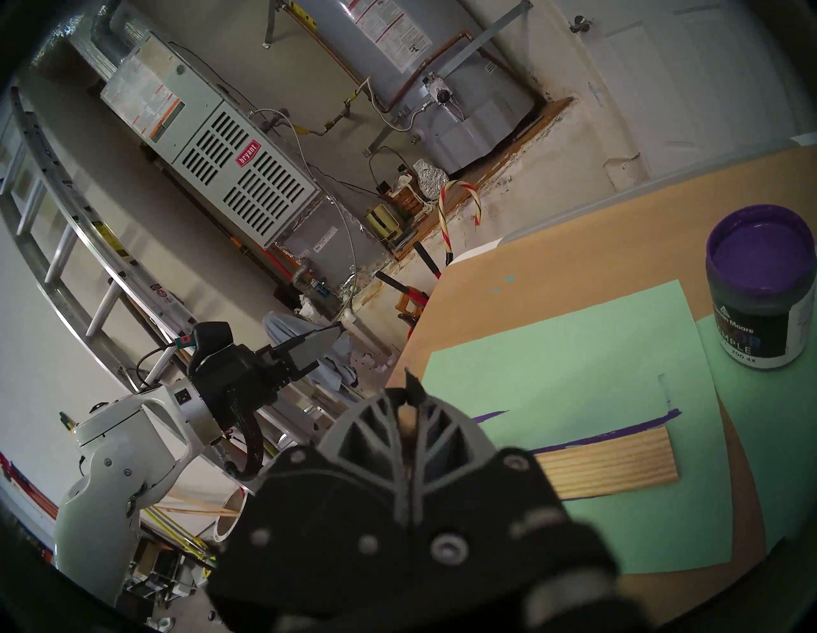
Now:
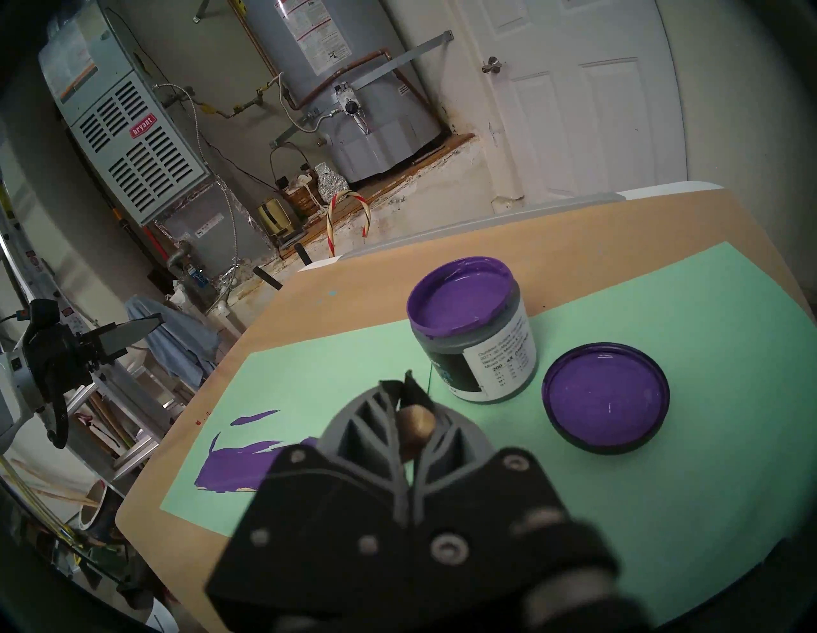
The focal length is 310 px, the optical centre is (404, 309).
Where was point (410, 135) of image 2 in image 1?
[507, 111]
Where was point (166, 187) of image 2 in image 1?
[282, 208]
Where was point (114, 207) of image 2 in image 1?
[231, 236]
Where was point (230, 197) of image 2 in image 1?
[341, 209]
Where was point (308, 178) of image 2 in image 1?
[408, 177]
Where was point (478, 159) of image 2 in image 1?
[582, 122]
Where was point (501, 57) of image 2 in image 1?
[587, 16]
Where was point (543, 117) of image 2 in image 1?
[646, 68]
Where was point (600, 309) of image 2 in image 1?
out of view
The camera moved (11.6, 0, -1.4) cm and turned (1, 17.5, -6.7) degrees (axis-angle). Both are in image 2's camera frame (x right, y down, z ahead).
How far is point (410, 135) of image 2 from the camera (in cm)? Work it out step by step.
In image 1: (507, 111)
Lens distortion: too large to triangulate
Depth by eye: about 146.1 cm
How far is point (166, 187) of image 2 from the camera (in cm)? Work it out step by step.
In image 1: (282, 208)
Lens distortion: too large to triangulate
Depth by eye: about 107.8 cm
